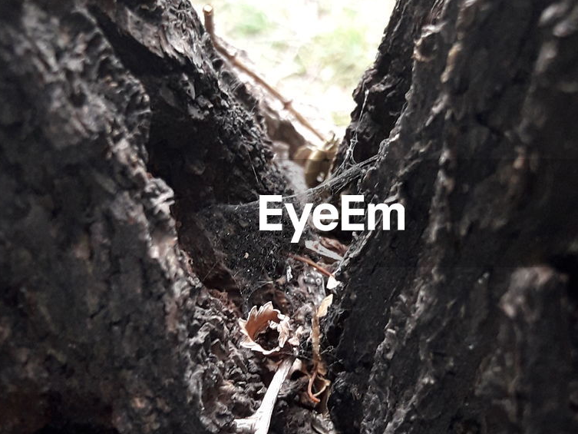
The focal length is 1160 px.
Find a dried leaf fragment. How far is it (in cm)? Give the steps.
Location: (267, 331)
Opposite edges: (239, 321), (298, 339)
Size in pixels = sqrt((298 - 239)^2 + (339 - 321)^2) = 62 px
Physical size ≈ 1.6 cm
Depth = focal length * physical size / size in pixels = 1160 * 1.6 / 62 = 29.9 cm
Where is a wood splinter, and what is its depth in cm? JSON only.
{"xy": [266, 406], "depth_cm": 27.8}
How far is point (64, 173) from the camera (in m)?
0.230
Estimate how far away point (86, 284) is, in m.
0.238
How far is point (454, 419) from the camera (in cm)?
24.7
